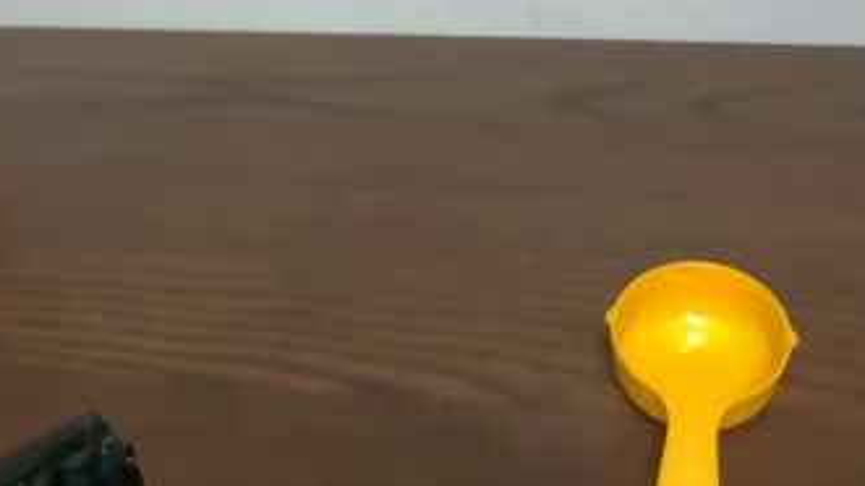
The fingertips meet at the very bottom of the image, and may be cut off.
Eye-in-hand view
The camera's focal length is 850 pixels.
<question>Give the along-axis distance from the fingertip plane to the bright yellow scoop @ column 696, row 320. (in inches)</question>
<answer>8.0 in</answer>
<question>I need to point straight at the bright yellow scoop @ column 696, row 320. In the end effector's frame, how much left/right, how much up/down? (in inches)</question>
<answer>Right 2.6 in and down 4.9 in</answer>
